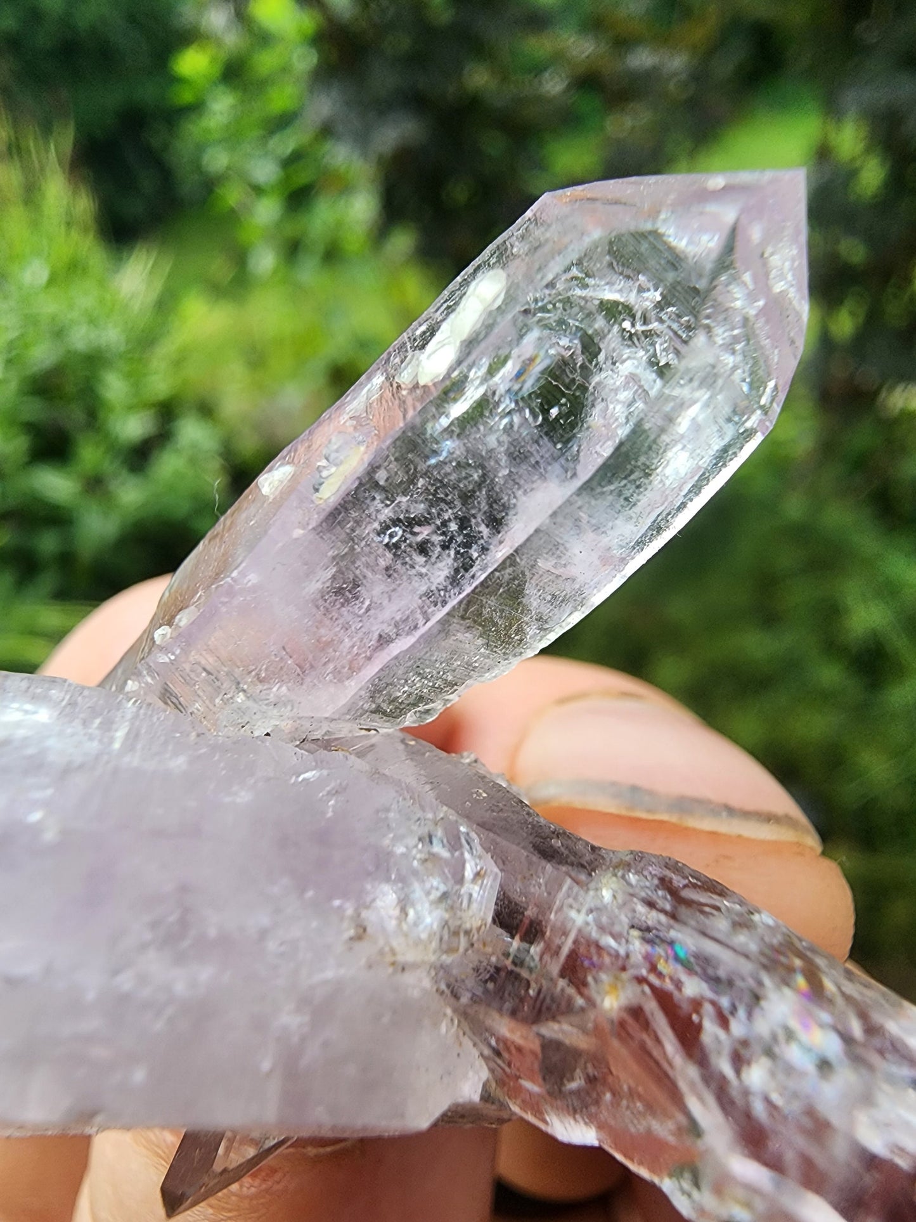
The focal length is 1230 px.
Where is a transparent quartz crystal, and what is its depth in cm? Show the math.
Position in the image: (496, 460)
Edge pixels: (193, 714), (804, 200)
Size in pixels = √((804 - 193)² + (714 - 200)²) = 798 px
Real size ≈ 3.5 cm
Depth = focal length · real size / size in pixels = 1230 · 3.5 / 798 = 5.4 cm
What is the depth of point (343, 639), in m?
0.055
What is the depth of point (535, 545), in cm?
5.4
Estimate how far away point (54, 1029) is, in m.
0.047
